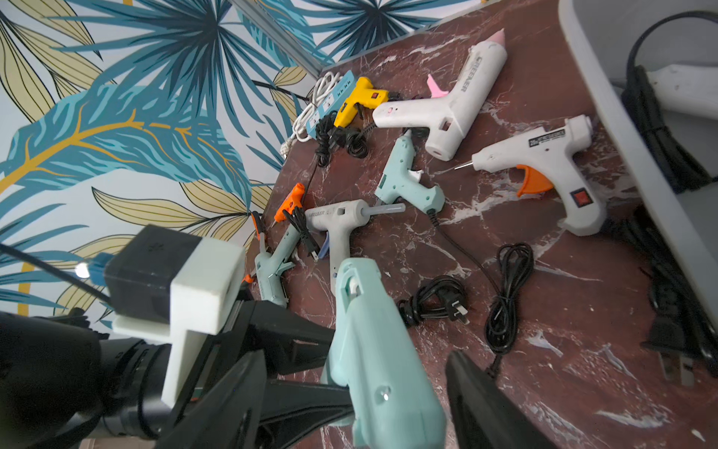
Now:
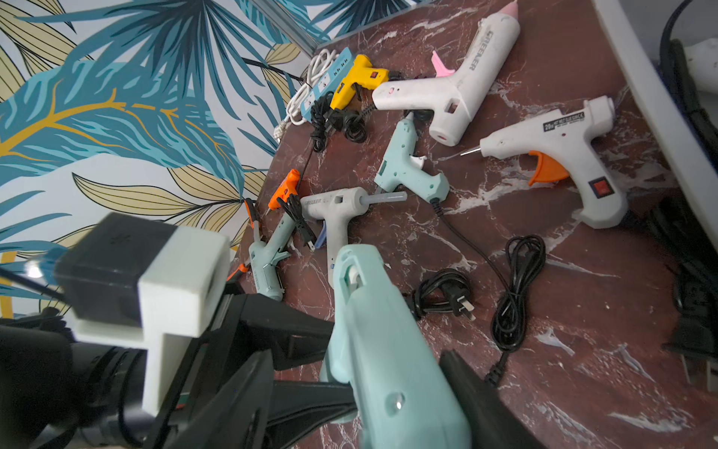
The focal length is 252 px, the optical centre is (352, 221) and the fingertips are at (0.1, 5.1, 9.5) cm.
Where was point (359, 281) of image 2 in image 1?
[358, 291]
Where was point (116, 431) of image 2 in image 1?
[135, 421]
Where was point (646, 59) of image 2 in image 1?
[608, 84]
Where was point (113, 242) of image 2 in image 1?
[150, 249]
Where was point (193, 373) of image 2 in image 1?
[207, 370]
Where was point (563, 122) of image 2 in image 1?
[546, 138]
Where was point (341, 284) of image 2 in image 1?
[342, 294]
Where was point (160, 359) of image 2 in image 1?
[181, 353]
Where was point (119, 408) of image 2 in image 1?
[138, 400]
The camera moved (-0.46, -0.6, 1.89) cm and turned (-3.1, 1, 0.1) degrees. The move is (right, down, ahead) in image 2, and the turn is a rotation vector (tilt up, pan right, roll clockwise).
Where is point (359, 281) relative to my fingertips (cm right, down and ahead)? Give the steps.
In image 1: (358, 291)
Lens distortion: small
With the camera's turn undone = (358, 291) rotated by (3.1, -1, -0.1) degrees = (354, 276)
Parallax in x = 354 - 359 = -5 px, too small to triangulate
Estimated depth ~ 12.1 cm
Right of the camera ~ 0.3 cm
Down from the camera ~ 2.7 cm
From the fingertips = (right, down, depth) - fingertips = (0.3, 2.7, 12.1) - (0.1, 5.1, 9.5) = (0.2, -2.4, 2.6) cm
Between the fingers? no
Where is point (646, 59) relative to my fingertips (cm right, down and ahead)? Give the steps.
In image 1: (608, 84)
Lens distortion: small
With the camera's turn undone = (608, 84) rotated by (3.1, -1, -0.1) degrees = (607, 68)
Parallax in x = 607 - 646 = -39 px
Pixels from centre = 607 - 352 = 255 px
Depth = (focal length * move right - pixels from centre * move ahead) / parallax = (252 * (-0.46) - 255 * 1.89) / (-39) = (-115.92 - 481.95) / (-39) = -597.87 / (-39) = 15.3 cm
Right of the camera ~ 17.9 cm
Down from the camera ~ -9.2 cm
From the fingertips = (right, down, depth) - fingertips = (17.9, -9.2, 15.3) - (0.1, 5.1, 9.5) = (17.8, -14.3, 5.8) cm
Between the fingers? no
